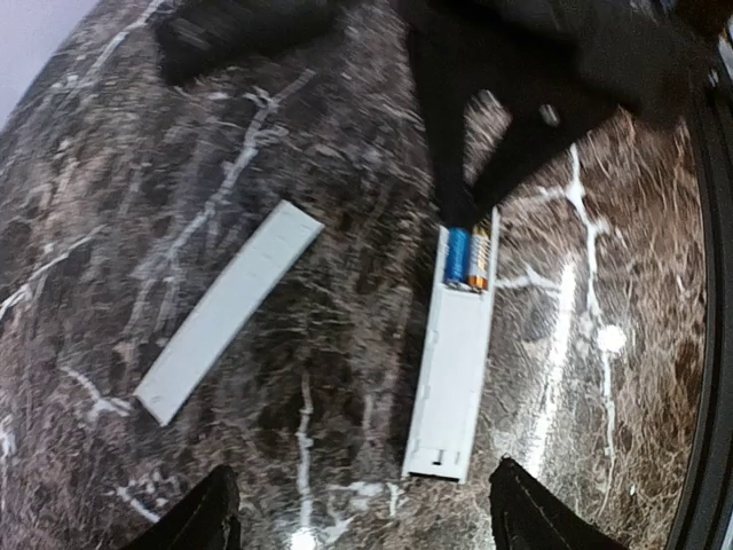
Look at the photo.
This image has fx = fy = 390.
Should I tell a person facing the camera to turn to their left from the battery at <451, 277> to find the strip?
No
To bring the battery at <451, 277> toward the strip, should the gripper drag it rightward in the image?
No
